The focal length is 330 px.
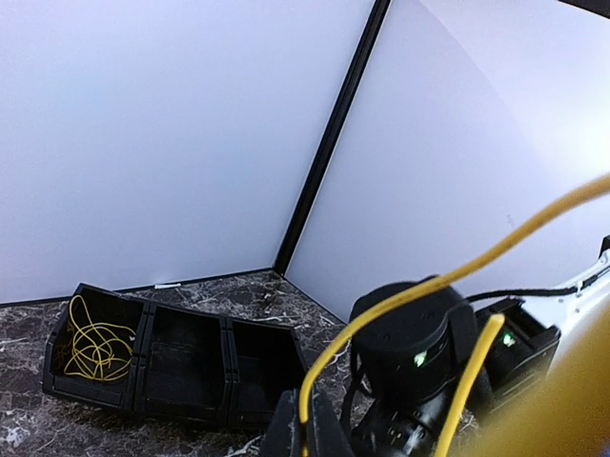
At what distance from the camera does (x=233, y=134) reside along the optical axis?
2.121 ft

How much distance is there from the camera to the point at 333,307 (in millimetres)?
884

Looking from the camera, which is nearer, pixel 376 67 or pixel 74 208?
pixel 74 208

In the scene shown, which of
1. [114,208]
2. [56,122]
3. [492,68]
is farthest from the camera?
[492,68]

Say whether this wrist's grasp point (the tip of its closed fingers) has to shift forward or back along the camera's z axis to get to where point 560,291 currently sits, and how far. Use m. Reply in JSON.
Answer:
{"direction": "forward", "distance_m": 0.115}

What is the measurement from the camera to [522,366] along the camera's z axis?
167 mm

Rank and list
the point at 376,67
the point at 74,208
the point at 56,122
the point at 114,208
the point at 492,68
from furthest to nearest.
1. the point at 376,67
2. the point at 492,68
3. the point at 114,208
4. the point at 74,208
5. the point at 56,122

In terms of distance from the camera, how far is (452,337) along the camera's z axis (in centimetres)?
16.2

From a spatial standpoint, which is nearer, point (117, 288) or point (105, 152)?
point (105, 152)

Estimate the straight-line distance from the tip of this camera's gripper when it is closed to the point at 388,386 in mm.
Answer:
87

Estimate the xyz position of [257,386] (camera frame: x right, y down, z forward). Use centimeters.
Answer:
(-6.3, 25.1, 48.2)

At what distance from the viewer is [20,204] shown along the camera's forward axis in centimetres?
38.1

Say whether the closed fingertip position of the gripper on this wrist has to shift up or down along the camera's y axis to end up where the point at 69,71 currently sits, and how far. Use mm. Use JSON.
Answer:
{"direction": "up", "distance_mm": 284}

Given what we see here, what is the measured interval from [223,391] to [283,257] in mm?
598

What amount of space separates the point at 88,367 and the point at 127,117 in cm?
39.2

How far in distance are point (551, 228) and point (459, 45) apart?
1.542 feet

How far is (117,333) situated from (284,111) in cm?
57.4

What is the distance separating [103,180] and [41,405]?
364mm

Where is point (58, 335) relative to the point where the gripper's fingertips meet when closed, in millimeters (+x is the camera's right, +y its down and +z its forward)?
(-302, 79, 229)

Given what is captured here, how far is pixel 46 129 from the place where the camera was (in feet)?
1.22

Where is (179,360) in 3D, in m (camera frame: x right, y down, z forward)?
(-0.187, 0.208, 0.471)

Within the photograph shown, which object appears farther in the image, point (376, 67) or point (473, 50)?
point (376, 67)

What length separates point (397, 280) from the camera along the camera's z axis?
0.76 metres

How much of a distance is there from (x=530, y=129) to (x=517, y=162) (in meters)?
0.08

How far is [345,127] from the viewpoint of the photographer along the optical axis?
84.8 centimetres

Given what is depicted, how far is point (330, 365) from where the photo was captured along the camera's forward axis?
60.0 cm

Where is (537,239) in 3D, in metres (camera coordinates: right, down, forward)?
(0.501, 0.020, 0.555)
